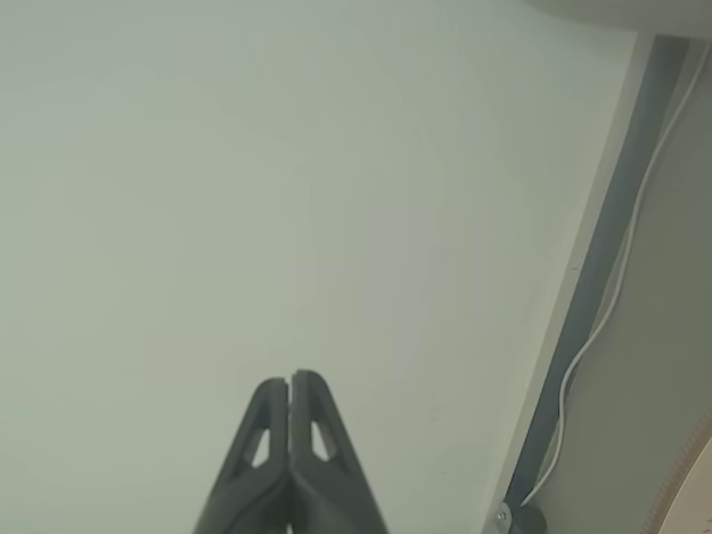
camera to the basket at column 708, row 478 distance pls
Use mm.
491 millimetres
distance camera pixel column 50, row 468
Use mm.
810 millimetres
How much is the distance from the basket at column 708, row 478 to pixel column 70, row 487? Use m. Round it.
0.86 metres
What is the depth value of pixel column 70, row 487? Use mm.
832 millimetres
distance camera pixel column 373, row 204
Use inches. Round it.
29 inches
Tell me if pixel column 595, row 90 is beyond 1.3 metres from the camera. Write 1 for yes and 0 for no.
0
